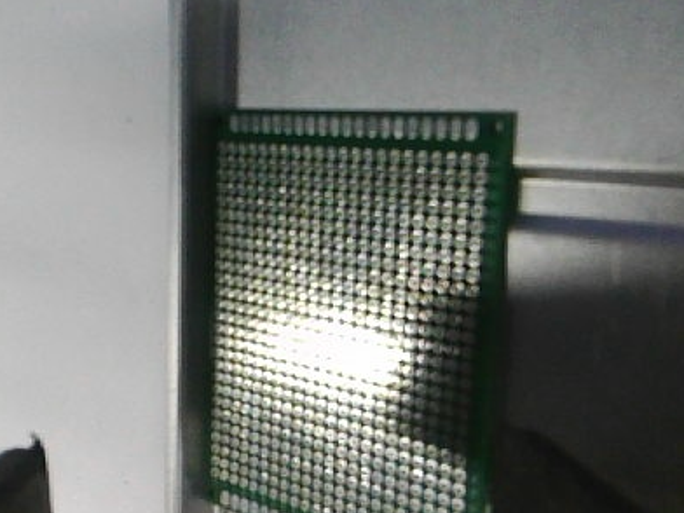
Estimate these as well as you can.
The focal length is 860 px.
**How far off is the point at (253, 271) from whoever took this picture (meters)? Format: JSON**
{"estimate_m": 0.162}

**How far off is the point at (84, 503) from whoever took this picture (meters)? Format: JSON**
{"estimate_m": 0.205}

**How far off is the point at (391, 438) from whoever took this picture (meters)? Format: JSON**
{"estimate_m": 0.148}

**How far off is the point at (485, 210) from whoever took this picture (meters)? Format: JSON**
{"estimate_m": 0.134}

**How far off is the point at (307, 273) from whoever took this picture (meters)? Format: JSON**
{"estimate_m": 0.155}

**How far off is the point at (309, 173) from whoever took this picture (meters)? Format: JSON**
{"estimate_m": 0.153}

